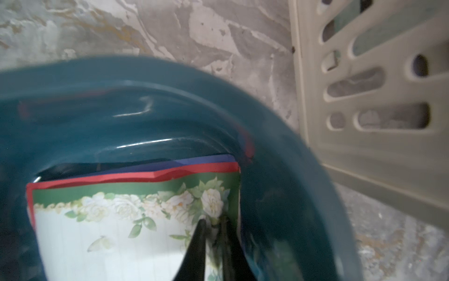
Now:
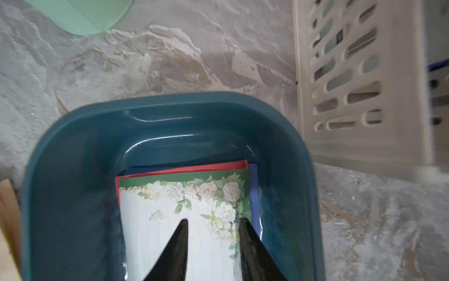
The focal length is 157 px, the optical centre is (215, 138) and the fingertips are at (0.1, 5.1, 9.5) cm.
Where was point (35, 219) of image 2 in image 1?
out of view
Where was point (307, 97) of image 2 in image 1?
[312, 71]
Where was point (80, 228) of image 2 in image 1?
out of view
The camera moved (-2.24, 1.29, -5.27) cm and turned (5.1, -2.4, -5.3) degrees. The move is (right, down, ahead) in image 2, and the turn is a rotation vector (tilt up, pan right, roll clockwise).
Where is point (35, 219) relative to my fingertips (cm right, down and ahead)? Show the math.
Same point in image 1: out of view, so can't triangulate
Depth ≈ 9.2 cm
Right of the camera ≈ -10.6 cm
Down from the camera ≈ 4.5 cm
From the fingertips = (right, down, depth) - fingertips = (-10.6, 4.5, 9.2) - (0.1, 5.1, 9.5) = (-10.7, -0.6, -0.3) cm
Would closing now pinch that exact spot? no
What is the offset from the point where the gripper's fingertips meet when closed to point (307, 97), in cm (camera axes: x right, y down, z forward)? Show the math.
Same point in image 1: (312, 71)
Lens distortion: small
With the camera's turn undone = (312, 71) rotated by (-5.1, 2.4, 5.3) degrees = (323, 95)
Disparity in x = 323 - 307 = 16 px
Pixels from centre = 323 - 215 = 108 px
Depth = (focal length * move right - pixels from centre * move ahead) / disparity = (157 * (-2.24) - 108 * (-5.27)) / 16 = (-351.68 - (-569.16)) / 16 = 217.48 / 16 = 13.6 cm
Right of the camera ≈ 8.0 cm
Down from the camera ≈ -3.3 cm
From the fingertips = (right, down, depth) - fingertips = (8.0, -3.3, 13.6) - (0.1, 5.1, 9.5) = (7.9, -8.4, 4.1) cm
Would closing now pinch that exact spot? no
